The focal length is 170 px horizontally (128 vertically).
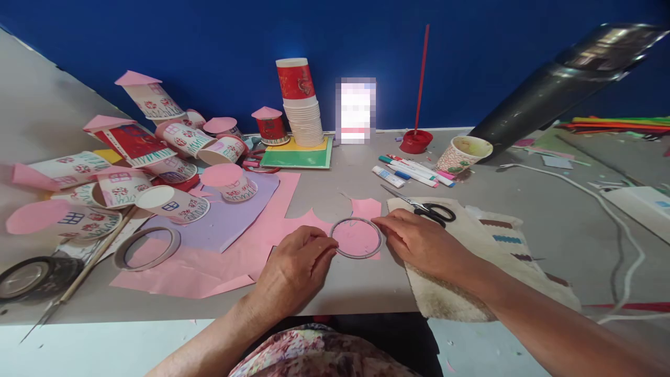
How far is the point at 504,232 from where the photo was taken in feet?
0.875

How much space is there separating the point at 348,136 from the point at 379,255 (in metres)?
0.377

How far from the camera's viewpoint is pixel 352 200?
31.9 centimetres

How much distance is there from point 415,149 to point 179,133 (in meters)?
0.490

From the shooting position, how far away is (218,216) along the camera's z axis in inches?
12.07

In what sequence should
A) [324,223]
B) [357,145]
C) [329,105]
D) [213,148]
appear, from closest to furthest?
1. [324,223]
2. [213,148]
3. [329,105]
4. [357,145]

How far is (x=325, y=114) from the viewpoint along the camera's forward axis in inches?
14.80

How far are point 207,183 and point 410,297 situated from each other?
14.53 inches

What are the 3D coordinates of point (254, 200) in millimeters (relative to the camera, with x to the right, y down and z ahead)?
(-146, 27, 327)

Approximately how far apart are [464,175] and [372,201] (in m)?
0.227

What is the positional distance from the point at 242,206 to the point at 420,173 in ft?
1.204

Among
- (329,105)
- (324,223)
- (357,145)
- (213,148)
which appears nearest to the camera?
(324,223)

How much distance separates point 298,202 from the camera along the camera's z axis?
324 millimetres

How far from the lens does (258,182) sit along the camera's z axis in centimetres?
34.8

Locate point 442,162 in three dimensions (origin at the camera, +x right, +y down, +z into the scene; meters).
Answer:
(0.235, -0.076, 0.345)

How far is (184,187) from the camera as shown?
343mm

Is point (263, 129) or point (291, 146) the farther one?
point (291, 146)

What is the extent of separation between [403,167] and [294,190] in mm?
243

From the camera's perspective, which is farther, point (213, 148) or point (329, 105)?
point (329, 105)

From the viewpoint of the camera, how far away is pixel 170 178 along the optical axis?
1.101 ft

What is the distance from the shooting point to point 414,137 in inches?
15.50

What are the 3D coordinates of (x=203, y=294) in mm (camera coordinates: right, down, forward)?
(-172, 190, 228)

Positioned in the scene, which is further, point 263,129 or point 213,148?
point 263,129
